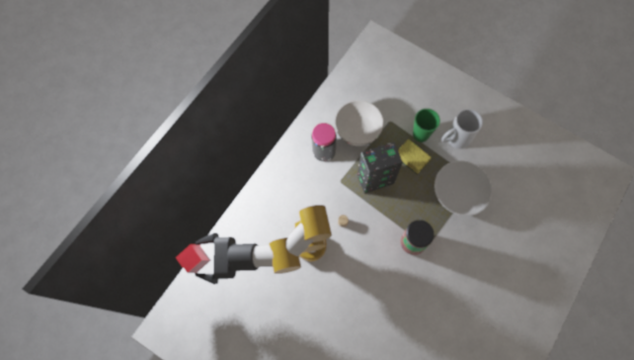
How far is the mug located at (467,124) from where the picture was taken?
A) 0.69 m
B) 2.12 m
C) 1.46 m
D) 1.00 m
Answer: C
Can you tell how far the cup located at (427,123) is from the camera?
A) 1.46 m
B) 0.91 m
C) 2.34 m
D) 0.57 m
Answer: A
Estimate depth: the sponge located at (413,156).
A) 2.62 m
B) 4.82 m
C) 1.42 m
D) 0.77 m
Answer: C
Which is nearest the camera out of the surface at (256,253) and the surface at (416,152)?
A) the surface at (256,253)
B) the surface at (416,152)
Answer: A
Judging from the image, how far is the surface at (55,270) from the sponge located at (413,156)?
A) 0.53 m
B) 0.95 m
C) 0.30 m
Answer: B
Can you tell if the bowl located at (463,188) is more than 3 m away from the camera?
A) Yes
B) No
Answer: B
